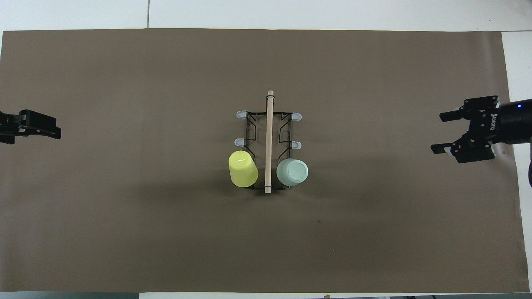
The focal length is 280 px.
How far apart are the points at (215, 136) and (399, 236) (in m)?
0.617
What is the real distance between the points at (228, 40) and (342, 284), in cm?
80.7
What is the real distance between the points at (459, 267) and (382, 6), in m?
0.823
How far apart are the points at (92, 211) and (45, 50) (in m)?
0.532
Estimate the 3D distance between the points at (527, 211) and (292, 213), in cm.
69.2
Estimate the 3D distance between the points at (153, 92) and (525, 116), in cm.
87.8
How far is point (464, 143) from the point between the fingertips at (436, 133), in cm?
7.4
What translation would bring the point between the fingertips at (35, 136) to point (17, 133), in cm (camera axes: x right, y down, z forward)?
3.1, -0.2, -7.7
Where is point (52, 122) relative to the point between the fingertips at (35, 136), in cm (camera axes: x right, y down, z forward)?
7.1, -2.2, -5.0
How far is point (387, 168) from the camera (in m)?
0.849
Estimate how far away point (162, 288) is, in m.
0.813
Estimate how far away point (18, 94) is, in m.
0.884
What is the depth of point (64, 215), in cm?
83.6
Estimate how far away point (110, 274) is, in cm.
81.0
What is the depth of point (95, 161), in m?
0.849
